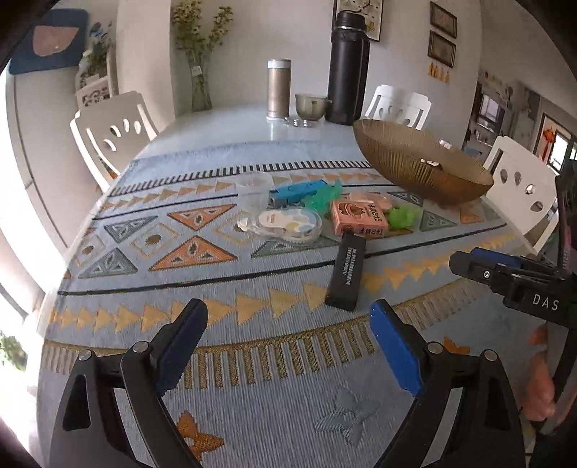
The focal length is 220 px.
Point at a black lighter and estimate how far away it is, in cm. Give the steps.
Position in the image: (346, 270)
Edges: (333, 267), (362, 274)
Size in the image = √((362 − 333)² + (274 − 267)²) = 30 px
Real size ≈ 2.4 cm
Distance from the camera = focal length × real size / size in the image = 220 × 2.4 / 30 = 17.6 cm
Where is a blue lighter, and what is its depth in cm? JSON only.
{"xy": [296, 191], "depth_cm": 25.8}
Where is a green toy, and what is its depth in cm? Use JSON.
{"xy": [404, 216], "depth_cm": 22.6}
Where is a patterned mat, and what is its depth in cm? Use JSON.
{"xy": [252, 414], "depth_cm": 10.1}
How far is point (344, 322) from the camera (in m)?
0.151
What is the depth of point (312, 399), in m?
0.110
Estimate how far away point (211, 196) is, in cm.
26.6
